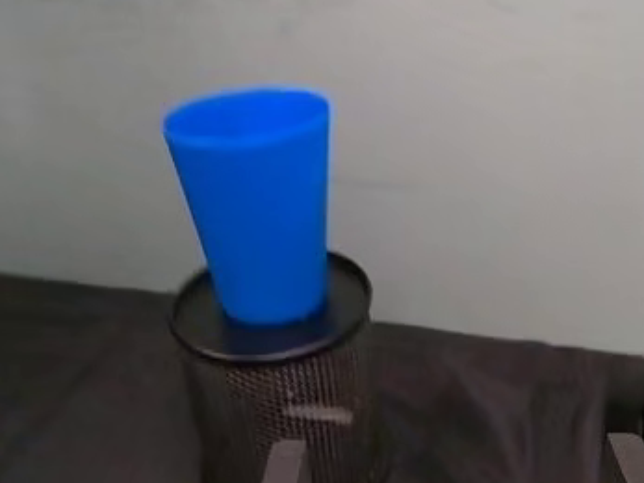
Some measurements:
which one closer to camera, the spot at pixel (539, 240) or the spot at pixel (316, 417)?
The closer one is the spot at pixel (316, 417).

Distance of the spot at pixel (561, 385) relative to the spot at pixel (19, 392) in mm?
302 mm or so.

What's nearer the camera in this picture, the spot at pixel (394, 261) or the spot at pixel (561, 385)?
It looks like the spot at pixel (561, 385) is nearer.

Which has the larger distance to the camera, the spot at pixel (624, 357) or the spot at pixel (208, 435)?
The spot at pixel (624, 357), by depth.

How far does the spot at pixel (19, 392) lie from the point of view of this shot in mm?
The spot at pixel (19, 392) sits about 431 mm away.

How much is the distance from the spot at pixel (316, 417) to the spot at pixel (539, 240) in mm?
About 487 mm apart.

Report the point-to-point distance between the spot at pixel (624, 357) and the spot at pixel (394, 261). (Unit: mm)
They're about 401 mm apart.

